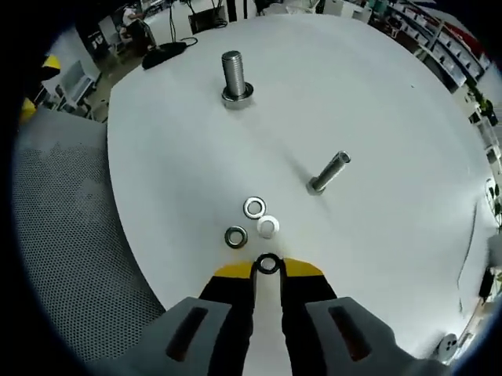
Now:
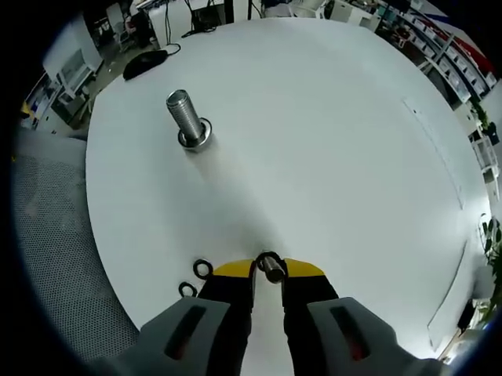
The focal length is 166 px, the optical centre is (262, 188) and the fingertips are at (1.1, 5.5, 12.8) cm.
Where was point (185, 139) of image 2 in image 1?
[228, 96]
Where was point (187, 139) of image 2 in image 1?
[230, 95]
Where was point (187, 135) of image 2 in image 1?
[230, 92]
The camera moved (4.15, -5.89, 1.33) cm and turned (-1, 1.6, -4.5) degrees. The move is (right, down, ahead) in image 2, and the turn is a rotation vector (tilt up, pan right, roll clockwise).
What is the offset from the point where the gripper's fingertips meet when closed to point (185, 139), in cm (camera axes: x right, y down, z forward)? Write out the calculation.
Match in image 1: (228, 96)
Lens distortion: too large to triangulate
Depth ≈ 14.6 cm
Right of the camera ≈ -7.5 cm
Down from the camera ≈ -4.8 cm
From the fingertips = (right, down, depth) - fingertips = (-7.5, -4.8, 14.6) - (1.1, 5.5, 12.8) = (-8.6, -10.3, 1.8) cm
Between the fingers? no
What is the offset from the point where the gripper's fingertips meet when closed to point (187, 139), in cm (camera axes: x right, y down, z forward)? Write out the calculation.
Match in image 1: (230, 95)
Lens distortion: too large to triangulate
Depth ≈ 14.4 cm
Right of the camera ≈ -7.2 cm
Down from the camera ≈ -4.7 cm
From the fingertips = (right, down, depth) - fingertips = (-7.2, -4.7, 14.4) - (1.1, 5.5, 12.8) = (-8.3, -10.2, 1.6) cm
Between the fingers? no
